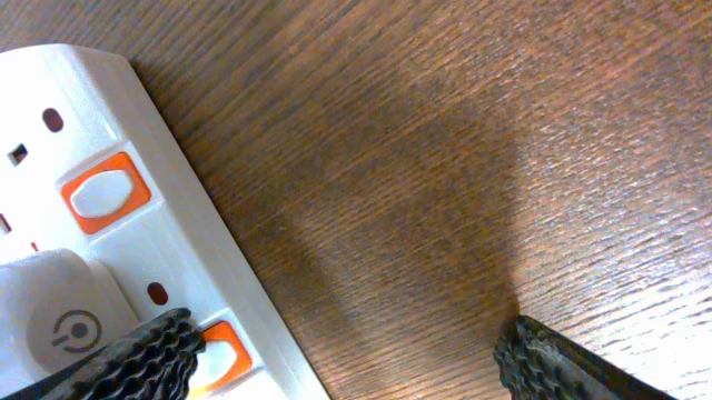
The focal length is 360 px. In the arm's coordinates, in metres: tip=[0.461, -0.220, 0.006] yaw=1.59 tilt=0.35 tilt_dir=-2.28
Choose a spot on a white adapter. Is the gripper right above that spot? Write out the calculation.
White adapter: at (60, 322)
Spot straight below the gripper: (365, 306)
Gap right in the image ≈ -0.054 m
Gap up in the image ≈ 0.011 m (measured parallel to the ground, though from here the point appears below the landing spot)
Image right, in the arm's axes = (cos(yaw), sin(yaw)) = (cos(1.59), sin(1.59)) = (-0.019, 1.000)
Image up, in the arm's axes = (-sin(yaw), cos(yaw)) = (-1.000, -0.019)
Move = gap right × image right + gap up × image up = -0.054 × (-0.019, 1.000) + 0.011 × (-1.000, -0.019) = (-0.010, -0.054) m
New position = tip + move = (0.461, -0.220) + (-0.010, -0.054) = (0.451, -0.274) m
Length of the move = √((-0.010)² + (-0.054)²) = 0.055 m
Lined up (within 0.02 m)? 0.055 ≥ 0.02, so no
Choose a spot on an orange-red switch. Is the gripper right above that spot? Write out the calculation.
Orange-red switch: at (223, 353)
Spot straight below the gripper: (365, 306)
Gap right in the image ≈ -0.033 m
Gap up in the image ≈ -0.008 m
Image right, in the arm's axes = (cos(yaw), sin(yaw)) = (cos(1.59), sin(1.59)) = (-0.019, 1.000)
Image up, in the arm's axes = (-sin(yaw), cos(yaw)) = (-1.000, -0.019)
Move = gap right × image right + gap up × image up = -0.033 × (-0.019, 1.000) + (-0.008) × (-1.000, -0.019) = (0.009, -0.033) m
New position = tip + move = (0.461, -0.220) + (0.009, -0.033) = (0.470, -0.253) m
Length of the move = √(0.009² + (-0.033)²) = 0.034 m
Lined up (within 0.02 m)? 0.034 ≥ 0.02, so no
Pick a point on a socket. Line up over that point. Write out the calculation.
Socket: at (99, 222)
Spot straight below the gripper: (365, 306)
Gap right in the image ≈ -0.066 m
Gap up in the image ≈ 0.027 m
Image right, in the arm's axes = (cos(yaw), sin(yaw)) = (cos(1.59), sin(1.59)) = (-0.019, 1.000)
Image up, in the arm's axes = (-sin(yaw), cos(yaw)) = (-1.000, -0.019)
Move = gap right × image right + gap up × image up = -0.066 × (-0.019, 1.000) + 0.027 × (-1.000, -0.019) = (-0.026, -0.067) m
New position = tip + move = (0.461, -0.220) + (-0.026, -0.067) = (0.435, -0.287) m
Length of the move = √((-0.026)² + (-0.067)²) = 0.072 m
Already lined up (within 0.02 m)? 0.072 ≥ 0.02, so no
